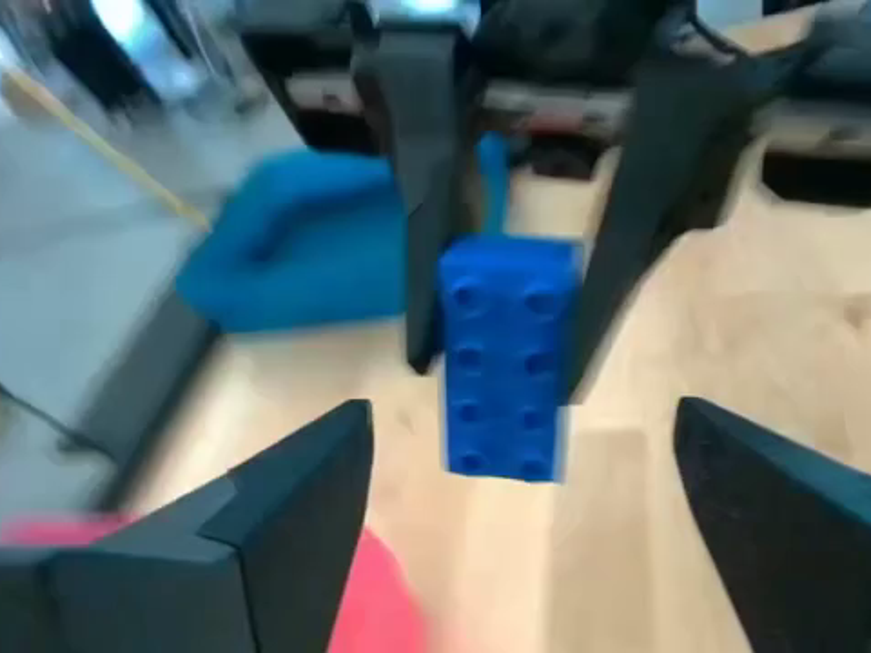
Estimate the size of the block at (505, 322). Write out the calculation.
True size ~ 6.2 cm
Endpoints: (493, 475), (512, 236)
Apparent size = sqrt((512 - 493)**2 + (475 - 236)**2) = 240 px
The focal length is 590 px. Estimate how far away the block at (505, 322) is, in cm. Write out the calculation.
Distance = focal length * true size / apparent size = 590 * 6.2 / 240 = 15.2 cm
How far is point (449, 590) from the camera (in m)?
0.29
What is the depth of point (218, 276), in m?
0.50
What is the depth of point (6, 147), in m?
4.64
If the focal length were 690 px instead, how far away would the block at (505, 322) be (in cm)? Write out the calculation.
Distance = focal length * true size / apparent size = 690 * 6.2 / 240 = 17.8 cm
